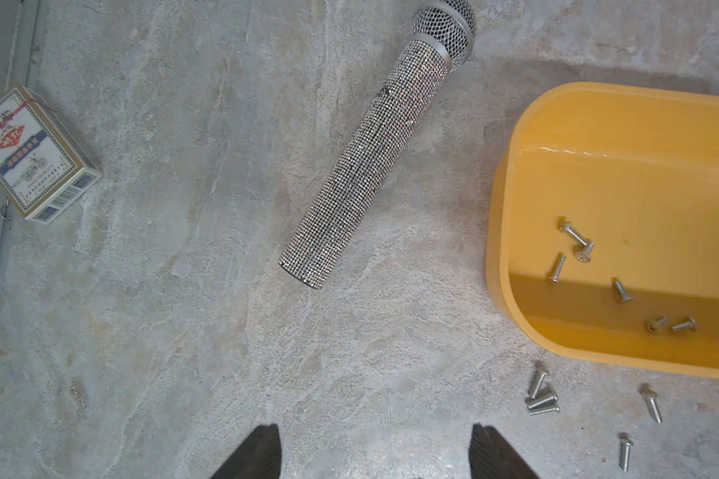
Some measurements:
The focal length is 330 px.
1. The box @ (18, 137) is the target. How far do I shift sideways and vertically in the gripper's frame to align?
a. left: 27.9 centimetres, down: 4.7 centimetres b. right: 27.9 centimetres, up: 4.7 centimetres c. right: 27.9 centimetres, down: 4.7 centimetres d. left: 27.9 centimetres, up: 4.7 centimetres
d
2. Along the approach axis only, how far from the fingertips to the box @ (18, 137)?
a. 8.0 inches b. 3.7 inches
a
